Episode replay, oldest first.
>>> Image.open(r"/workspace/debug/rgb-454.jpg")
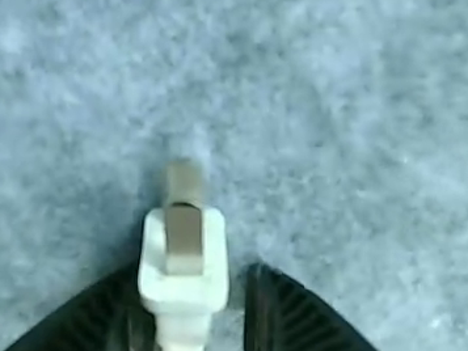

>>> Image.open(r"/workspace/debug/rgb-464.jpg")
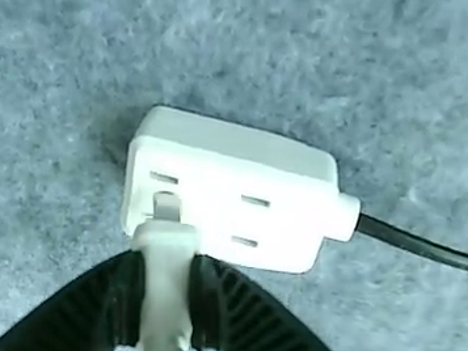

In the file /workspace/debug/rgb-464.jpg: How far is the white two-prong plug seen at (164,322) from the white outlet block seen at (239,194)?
I'd say 3 cm.
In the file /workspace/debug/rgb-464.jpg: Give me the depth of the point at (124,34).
14 cm or so.
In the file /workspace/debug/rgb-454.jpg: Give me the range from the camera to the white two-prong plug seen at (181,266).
I'd say 11 cm.
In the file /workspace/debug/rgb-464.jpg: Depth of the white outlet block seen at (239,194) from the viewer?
The camera is 14 cm from the white outlet block seen at (239,194).
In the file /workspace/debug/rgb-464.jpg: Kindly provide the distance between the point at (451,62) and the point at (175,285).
They're about 8 cm apart.
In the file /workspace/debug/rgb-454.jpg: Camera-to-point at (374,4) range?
12 cm.
